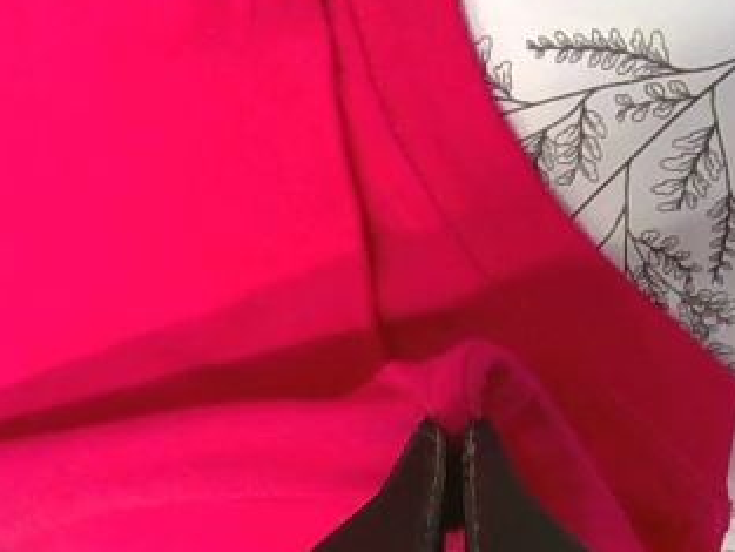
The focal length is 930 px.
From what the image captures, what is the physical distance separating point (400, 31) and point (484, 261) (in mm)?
47

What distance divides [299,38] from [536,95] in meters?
0.05

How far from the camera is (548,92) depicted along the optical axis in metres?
0.17

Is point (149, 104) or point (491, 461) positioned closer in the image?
point (491, 461)

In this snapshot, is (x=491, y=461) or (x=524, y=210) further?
(x=524, y=210)

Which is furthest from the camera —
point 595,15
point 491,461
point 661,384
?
point 661,384

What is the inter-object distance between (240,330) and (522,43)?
0.315ft

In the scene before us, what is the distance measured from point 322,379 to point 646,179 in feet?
0.29

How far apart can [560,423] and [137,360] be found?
0.375 ft

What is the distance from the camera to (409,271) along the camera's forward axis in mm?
193

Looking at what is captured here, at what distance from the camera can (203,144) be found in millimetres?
202

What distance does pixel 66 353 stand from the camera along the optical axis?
0.823 ft

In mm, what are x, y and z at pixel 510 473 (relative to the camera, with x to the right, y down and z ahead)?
(18, 25, 114)

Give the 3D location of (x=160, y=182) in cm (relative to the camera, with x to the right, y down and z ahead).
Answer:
(-4.5, -2.1, 21.2)

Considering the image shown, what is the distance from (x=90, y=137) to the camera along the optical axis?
0.22m

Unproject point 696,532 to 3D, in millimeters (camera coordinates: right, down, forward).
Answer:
(67, 52, 180)

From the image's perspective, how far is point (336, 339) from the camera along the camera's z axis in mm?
207

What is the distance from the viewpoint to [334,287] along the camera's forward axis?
202mm

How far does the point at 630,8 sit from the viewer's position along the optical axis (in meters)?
0.15

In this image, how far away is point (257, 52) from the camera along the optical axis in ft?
0.62

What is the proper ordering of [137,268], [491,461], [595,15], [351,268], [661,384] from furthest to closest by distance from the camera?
[137,268]
[351,268]
[661,384]
[595,15]
[491,461]

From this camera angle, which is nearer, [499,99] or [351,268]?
[499,99]
